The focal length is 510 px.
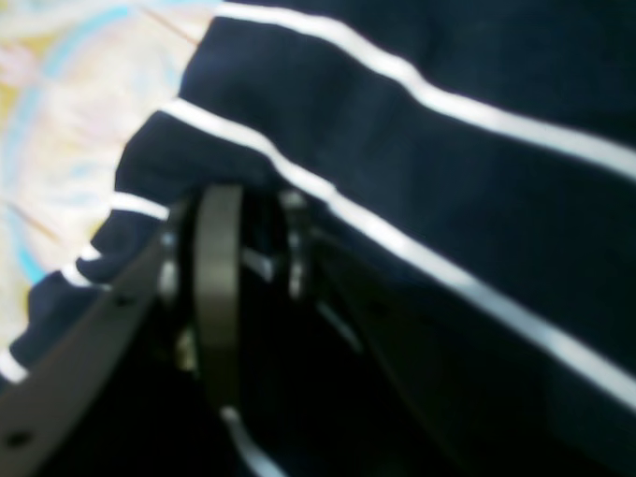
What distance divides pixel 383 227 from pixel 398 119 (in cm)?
2.4

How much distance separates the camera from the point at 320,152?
116 millimetres

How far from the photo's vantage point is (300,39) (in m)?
0.115

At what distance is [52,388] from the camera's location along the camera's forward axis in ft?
0.200

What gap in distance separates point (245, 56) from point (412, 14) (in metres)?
0.038

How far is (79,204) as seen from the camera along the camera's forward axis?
0.127 meters

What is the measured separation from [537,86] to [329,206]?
0.048 m

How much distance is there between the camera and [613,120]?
0.365 ft

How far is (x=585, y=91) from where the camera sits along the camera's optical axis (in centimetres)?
11.2

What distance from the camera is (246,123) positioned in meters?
0.115

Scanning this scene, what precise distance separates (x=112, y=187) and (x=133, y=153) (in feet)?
0.036

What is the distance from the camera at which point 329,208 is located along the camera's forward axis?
0.114m

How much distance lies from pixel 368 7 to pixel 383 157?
1.32 inches

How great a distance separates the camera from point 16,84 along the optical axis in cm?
12.8

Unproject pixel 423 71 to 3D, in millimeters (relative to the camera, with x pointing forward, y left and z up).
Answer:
(117, -22, 36)

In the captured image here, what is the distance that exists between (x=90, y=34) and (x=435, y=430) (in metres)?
0.125

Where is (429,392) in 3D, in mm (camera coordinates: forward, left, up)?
(66, -14, -19)

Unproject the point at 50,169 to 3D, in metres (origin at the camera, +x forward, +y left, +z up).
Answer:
(0.127, 0.070, 0.018)
